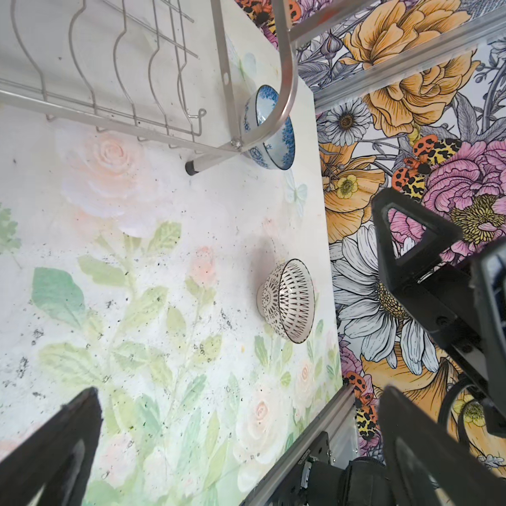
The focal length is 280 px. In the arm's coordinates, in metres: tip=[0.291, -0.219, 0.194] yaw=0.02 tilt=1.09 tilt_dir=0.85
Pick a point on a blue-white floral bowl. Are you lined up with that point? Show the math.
Blue-white floral bowl: at (283, 152)
Spot straight below the gripper: (33, 362)
Gap right in the image: about 0.301 m
Gap up in the image: about 0.283 m
Image right, in the arm's axes = (cos(yaw), sin(yaw)) = (cos(0.02), sin(0.02)) = (1.000, 0.020)
Image up, in the arm's axes = (-sin(yaw), cos(yaw)) = (-0.020, 1.000)
Move = gap right * image right + gap up * image up = 0.301 * (1.000, 0.020) + 0.283 * (-0.020, 1.000) = (0.295, 0.289) m
Target = tip + move = (0.291, -0.219) + (0.295, 0.289) = (0.586, 0.070) m
Distance to move = sqrt(0.295^2 + 0.289^2) = 0.413 m
Lined up (within 0.02 m)? 0.413 >= 0.02, so no
